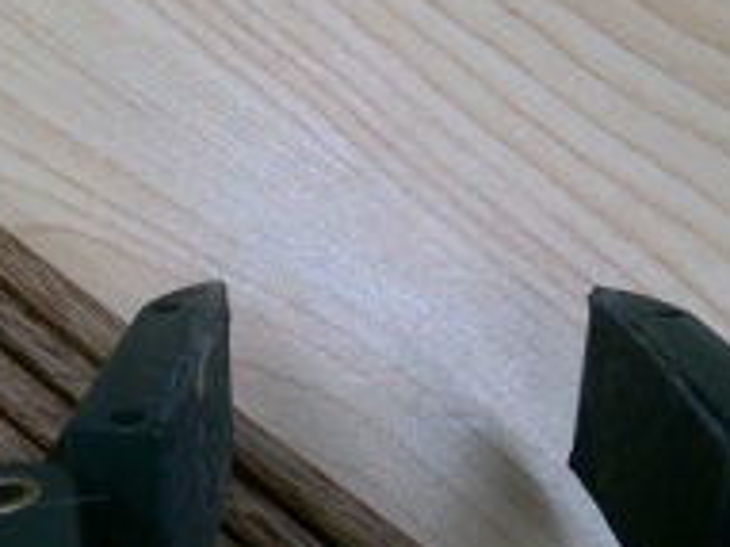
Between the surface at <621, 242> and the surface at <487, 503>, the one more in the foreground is the surface at <487, 503>.
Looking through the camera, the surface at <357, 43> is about 15.0 centimeters away.
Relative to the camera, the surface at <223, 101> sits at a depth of 14.1 centimeters.
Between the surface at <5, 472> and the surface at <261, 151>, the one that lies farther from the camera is the surface at <261, 151>.
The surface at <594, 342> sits 9.7 centimeters from the camera.
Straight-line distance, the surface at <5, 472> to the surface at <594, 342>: 6.4 centimeters.
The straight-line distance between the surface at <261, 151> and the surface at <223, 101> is 1.2 centimeters.
